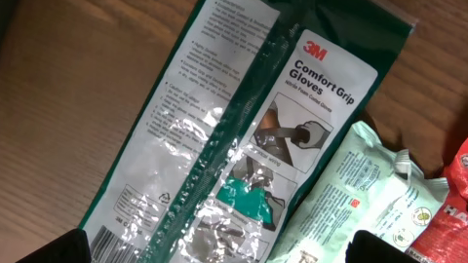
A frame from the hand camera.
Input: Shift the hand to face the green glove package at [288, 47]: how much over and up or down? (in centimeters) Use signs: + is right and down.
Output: 4.9, -3.2
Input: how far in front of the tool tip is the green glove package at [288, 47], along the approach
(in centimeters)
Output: 14.5
